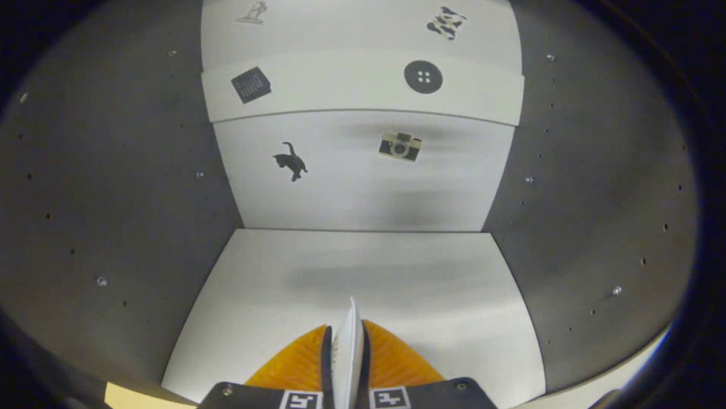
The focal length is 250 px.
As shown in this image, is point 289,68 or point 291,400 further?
point 289,68

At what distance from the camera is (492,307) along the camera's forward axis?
0.198 meters

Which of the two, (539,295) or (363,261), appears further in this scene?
(363,261)

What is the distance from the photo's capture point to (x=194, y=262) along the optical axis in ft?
0.654

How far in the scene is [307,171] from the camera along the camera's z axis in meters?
0.271

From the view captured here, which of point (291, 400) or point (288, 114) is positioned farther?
point (288, 114)

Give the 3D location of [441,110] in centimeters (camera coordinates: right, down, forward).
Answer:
(8.1, -11.2, 22.8)

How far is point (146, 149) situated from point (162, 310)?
0.157 m

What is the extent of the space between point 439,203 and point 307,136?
0.580 ft

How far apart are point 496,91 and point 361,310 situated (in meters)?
0.287

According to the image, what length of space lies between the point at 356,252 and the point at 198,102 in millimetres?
259

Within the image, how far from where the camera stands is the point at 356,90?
0.717 ft

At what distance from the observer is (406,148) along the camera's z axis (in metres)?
0.254

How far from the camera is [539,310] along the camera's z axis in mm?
165

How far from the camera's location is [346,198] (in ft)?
0.960

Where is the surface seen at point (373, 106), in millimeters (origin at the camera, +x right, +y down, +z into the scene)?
(12, -113, 229)

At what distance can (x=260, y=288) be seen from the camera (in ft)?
0.705
